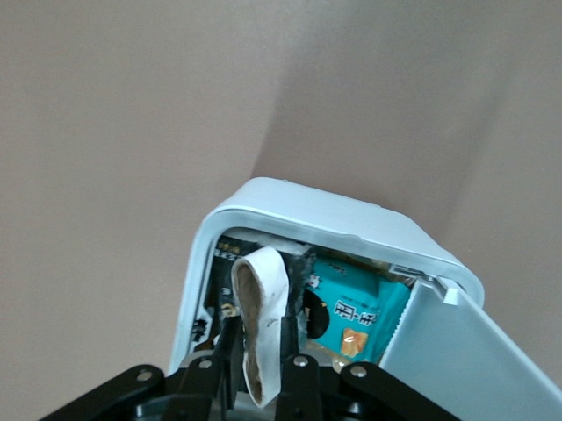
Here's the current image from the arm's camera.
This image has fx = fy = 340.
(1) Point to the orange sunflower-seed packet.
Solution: There isn't an orange sunflower-seed packet in this view.
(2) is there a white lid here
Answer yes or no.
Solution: Yes.
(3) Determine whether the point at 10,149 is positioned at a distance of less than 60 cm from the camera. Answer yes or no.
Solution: Yes.
